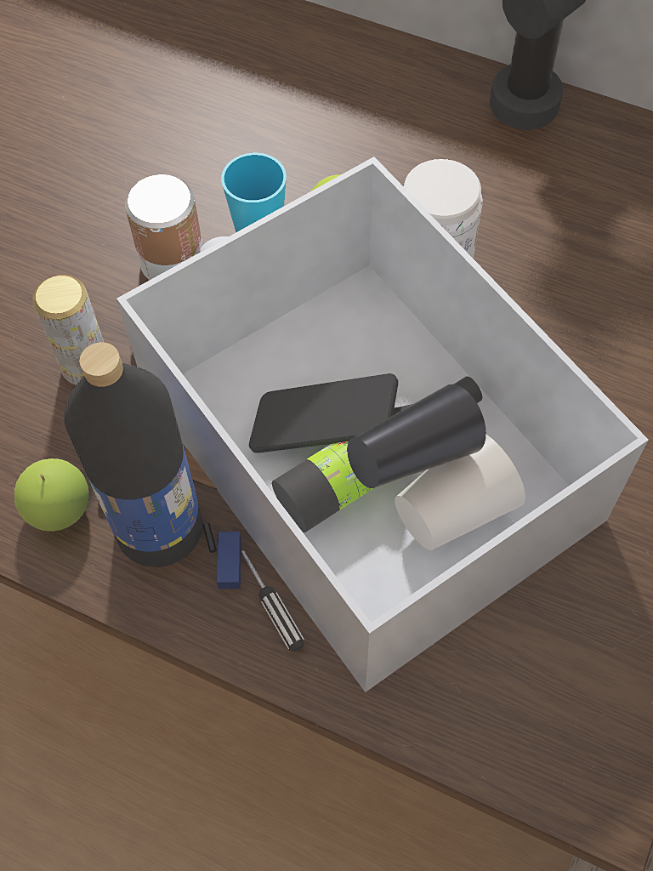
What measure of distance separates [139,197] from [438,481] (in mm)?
444

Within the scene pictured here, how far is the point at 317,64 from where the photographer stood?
1.416m

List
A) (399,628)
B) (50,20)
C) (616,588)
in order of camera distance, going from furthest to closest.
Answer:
(50,20) > (616,588) > (399,628)

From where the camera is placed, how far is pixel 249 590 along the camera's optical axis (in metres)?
1.074

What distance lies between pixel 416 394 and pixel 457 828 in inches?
34.42

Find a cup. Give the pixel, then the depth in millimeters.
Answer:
(418, 438), 981 millimeters

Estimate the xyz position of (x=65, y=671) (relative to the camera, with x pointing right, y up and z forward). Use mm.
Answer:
(-440, -399, 1864)

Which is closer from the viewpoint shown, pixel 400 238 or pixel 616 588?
pixel 616 588

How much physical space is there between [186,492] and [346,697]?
0.790ft

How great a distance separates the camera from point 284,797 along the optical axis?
5.777 ft

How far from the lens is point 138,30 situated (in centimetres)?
144.9

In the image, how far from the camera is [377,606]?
106.2cm

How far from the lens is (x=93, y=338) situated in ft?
3.699

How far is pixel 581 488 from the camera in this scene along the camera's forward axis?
3.087ft

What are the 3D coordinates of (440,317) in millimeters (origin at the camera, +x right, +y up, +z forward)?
(120, 125, 1170)

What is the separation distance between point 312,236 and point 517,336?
0.807 ft

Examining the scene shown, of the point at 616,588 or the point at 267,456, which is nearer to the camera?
the point at 616,588

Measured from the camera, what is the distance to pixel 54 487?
1.058 m
